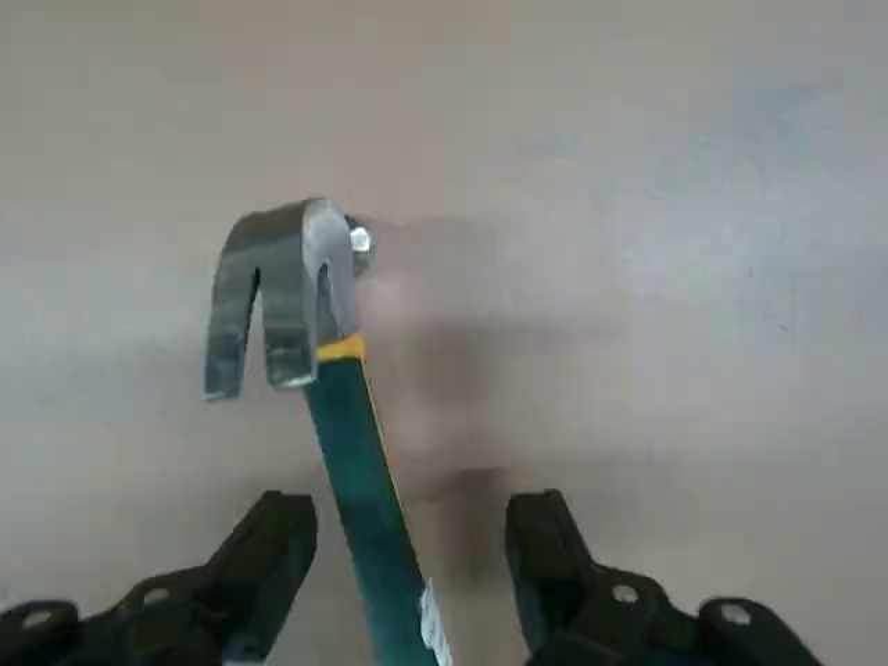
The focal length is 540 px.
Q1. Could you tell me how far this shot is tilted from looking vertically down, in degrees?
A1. About 6 degrees.

